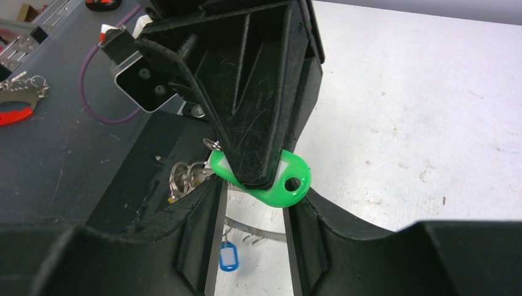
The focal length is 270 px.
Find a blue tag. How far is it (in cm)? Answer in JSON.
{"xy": [228, 256], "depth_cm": 35.8}
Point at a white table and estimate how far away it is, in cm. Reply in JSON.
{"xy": [400, 92], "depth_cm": 45.5}
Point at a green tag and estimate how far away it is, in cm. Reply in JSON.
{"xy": [278, 195], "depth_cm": 9.8}
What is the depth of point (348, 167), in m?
0.402
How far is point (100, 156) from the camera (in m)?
0.452
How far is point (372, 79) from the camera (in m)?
0.475
